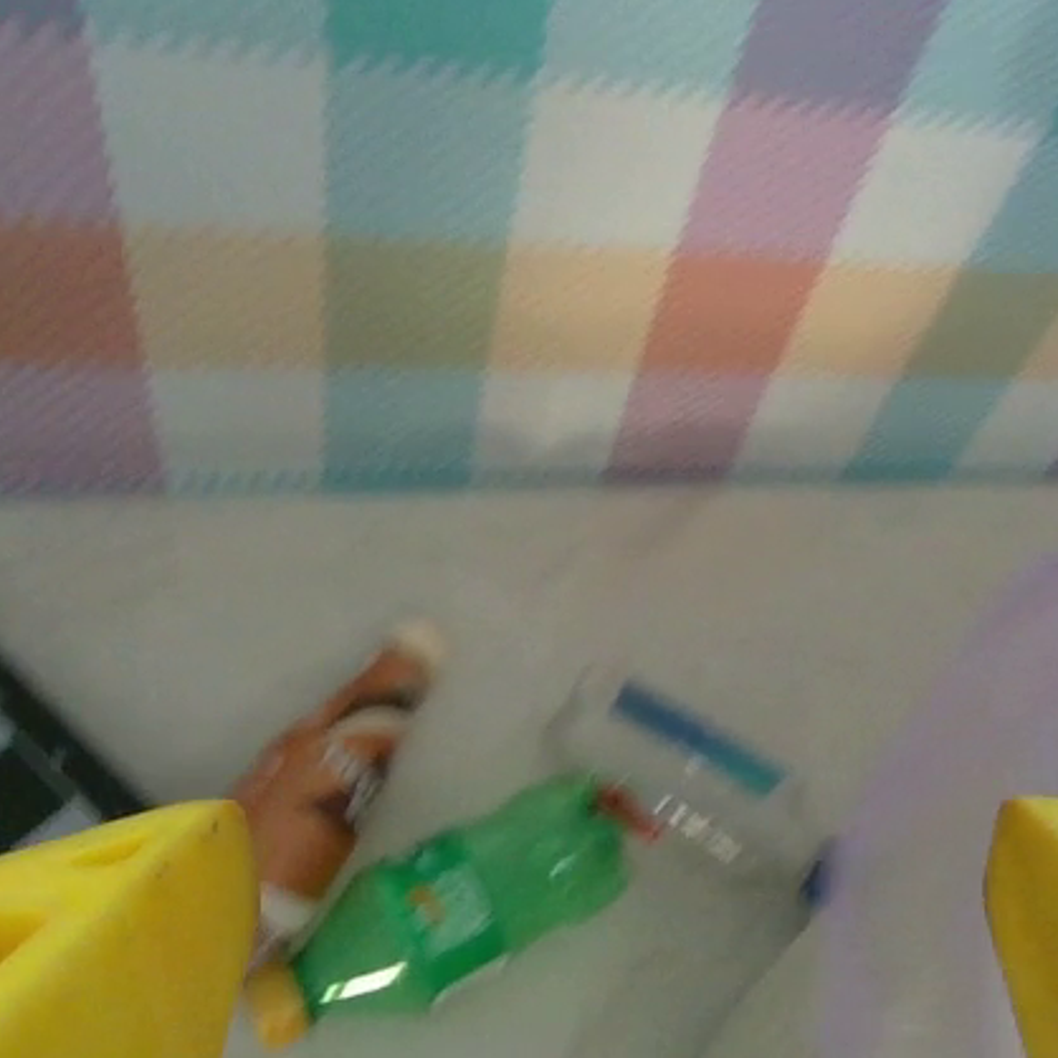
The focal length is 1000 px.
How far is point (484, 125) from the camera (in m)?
0.44
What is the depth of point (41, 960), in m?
0.06
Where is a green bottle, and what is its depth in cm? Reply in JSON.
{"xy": [464, 902], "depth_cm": 39.3}
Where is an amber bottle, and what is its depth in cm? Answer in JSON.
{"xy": [337, 755], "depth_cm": 42.4}
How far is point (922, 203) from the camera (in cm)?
52.3
